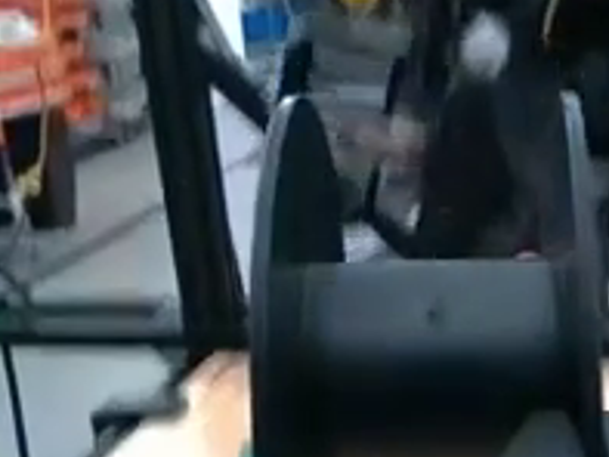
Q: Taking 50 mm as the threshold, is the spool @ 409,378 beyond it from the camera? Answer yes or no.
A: Yes
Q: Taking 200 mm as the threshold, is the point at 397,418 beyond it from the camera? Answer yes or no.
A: No
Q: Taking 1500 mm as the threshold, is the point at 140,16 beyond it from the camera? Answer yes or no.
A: No
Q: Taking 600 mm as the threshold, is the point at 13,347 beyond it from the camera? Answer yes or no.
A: Yes
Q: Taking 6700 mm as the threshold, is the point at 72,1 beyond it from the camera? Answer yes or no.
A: No
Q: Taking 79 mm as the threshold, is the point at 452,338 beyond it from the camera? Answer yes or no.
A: Yes
